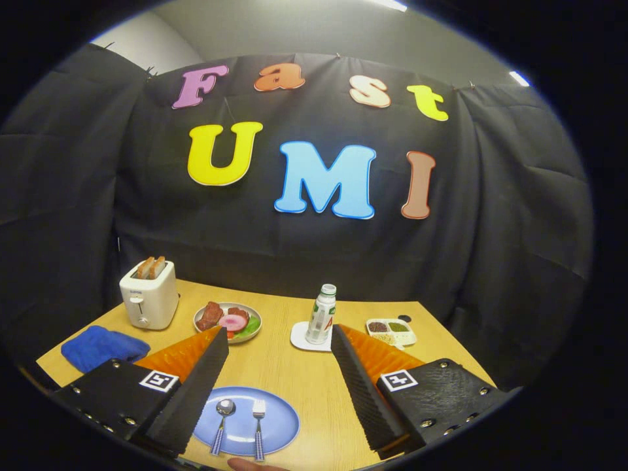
Question: How far off is the surface at column 285, row 102 from the surface at column 330, row 154? Measure in inches.
Answer: 9.2 inches

Question: So how far away from us is the surface at column 259, row 152 in this picture? Measure in inches.
Answer: 21.2 inches

Question: In this picture, how far from the camera is the surface at column 320, row 85? Measure in inches.
Answer: 19.4 inches

Question: how far away is the surface at column 285, row 102 from the camera in this shot
Measure in inches.
Answer: 20.1 inches

Question: Compute the norm of the vector from the surface at column 215, row 171 to the surface at column 389, row 159. Measure in inches.
Answer: 19.4 inches

Question: Find the depth of the surface at column 271, row 226. Measure in inches.
Answer: 22.2 inches

Question: please estimate depth for the surface at column 389, row 159
Measure in inches.
Answer: 21.8 inches

